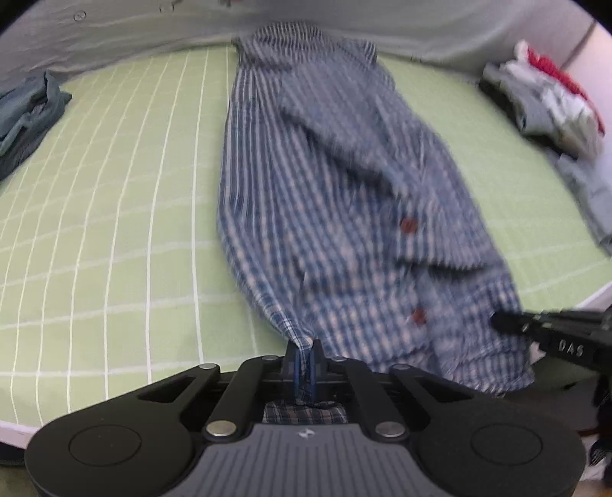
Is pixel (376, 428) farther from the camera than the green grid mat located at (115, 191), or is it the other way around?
The green grid mat located at (115, 191)
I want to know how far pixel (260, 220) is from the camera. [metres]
0.226 m
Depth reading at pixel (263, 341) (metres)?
0.188 m
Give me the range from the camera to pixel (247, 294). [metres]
0.193 m
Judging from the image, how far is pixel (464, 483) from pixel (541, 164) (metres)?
0.687 m
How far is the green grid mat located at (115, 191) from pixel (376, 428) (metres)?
0.289 m
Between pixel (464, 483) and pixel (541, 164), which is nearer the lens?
Pixel (464, 483)
